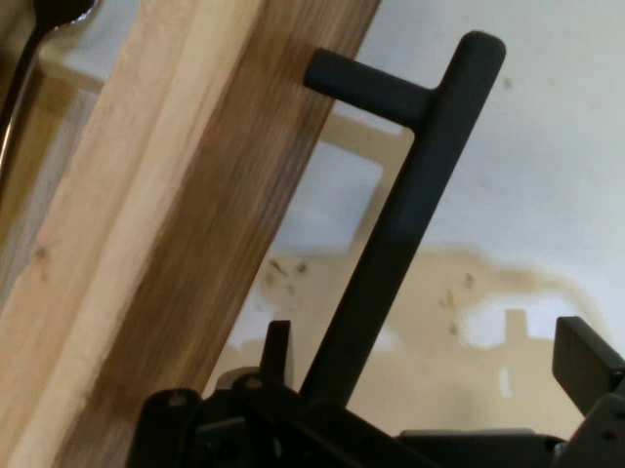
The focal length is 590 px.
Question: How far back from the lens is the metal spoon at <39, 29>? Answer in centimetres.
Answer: 29

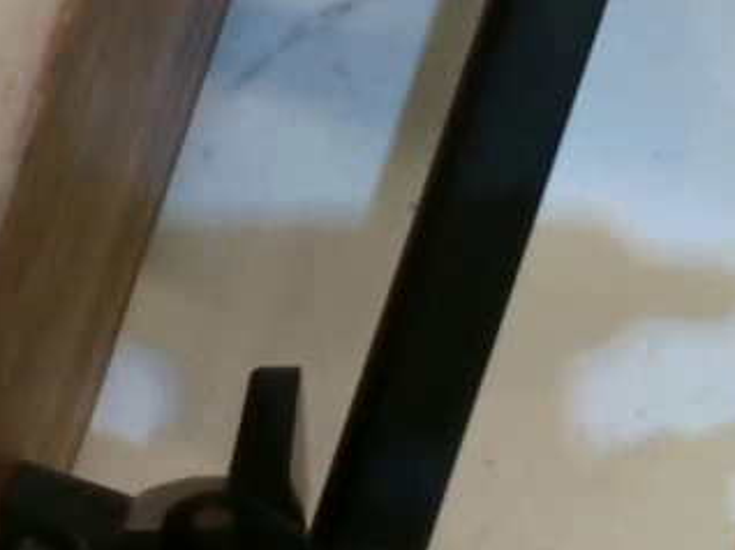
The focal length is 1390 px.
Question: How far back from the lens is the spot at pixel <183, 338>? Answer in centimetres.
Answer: 25

